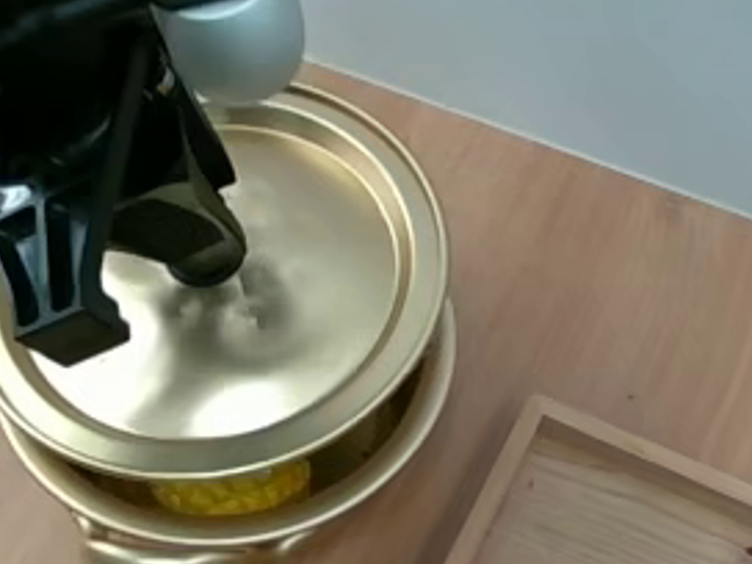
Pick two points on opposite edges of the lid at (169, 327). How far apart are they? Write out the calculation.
True span: about 16.3 cm
Endpoints: (5, 413), (429, 192)
Apparent span = sqrt((429 - 5)^2 + (413 - 192)^2) = 478 px
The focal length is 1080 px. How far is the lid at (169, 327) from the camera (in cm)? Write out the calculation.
Distance from the camera = focal length * true span / apparent span = 1080 * 16.3 / 478 = 36.8 cm
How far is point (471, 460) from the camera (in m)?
0.437
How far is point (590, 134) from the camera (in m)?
0.514
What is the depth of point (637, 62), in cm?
46.8
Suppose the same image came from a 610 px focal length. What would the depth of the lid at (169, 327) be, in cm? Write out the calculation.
Distance from the camera = focal length * true span / apparent span = 610 * 16.3 / 478 = 20.8 cm
